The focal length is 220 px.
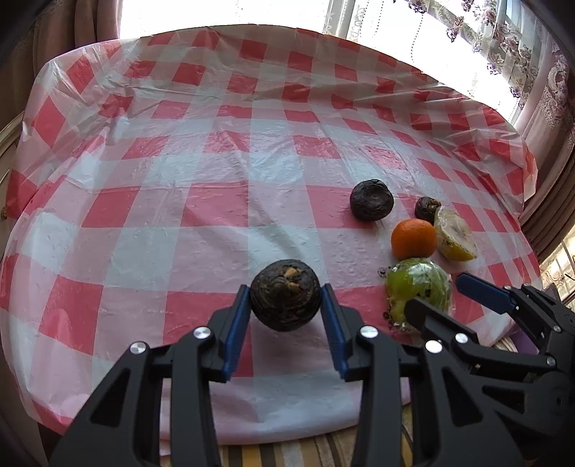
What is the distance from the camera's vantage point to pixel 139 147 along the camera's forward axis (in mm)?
225

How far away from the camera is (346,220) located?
193mm

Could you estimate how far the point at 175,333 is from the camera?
4.51 inches

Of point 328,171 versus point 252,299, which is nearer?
point 252,299

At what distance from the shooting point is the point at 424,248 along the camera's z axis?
15.0 cm

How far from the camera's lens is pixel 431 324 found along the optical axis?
9.3 centimetres

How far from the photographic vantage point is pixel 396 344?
0.226 feet

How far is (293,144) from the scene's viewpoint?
26.3 cm

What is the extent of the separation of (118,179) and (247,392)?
0.239 metres

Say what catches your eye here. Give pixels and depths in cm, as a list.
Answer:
- counter (216, 179): 20.2 cm

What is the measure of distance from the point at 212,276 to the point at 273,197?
0.297 feet

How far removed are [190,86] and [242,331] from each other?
0.425 metres

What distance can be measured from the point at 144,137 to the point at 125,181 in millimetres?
103

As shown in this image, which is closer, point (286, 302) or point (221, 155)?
point (286, 302)

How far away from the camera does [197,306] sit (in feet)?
0.421

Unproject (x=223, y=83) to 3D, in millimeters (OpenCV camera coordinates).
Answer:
(-122, -299, 343)

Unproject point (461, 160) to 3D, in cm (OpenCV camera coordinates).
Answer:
(42.6, -18.5, 38.9)

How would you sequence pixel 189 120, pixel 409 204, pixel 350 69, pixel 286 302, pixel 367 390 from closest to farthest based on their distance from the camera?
pixel 367 390 < pixel 286 302 < pixel 409 204 < pixel 189 120 < pixel 350 69
